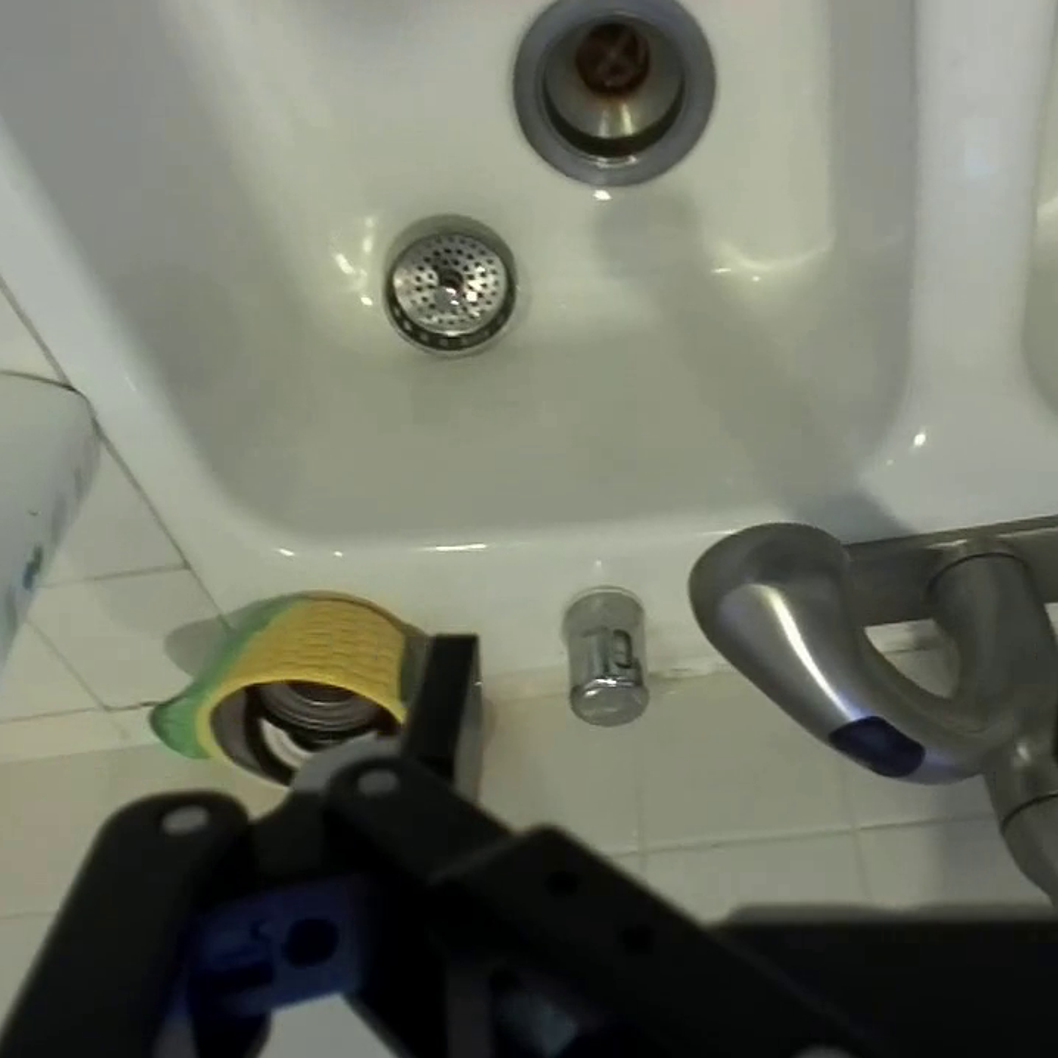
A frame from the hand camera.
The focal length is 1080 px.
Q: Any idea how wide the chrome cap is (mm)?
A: The true width of the chrome cap is 41 mm.
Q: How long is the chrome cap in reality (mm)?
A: In the real world, the longest dimension of the chrome cap is about 75 mm.
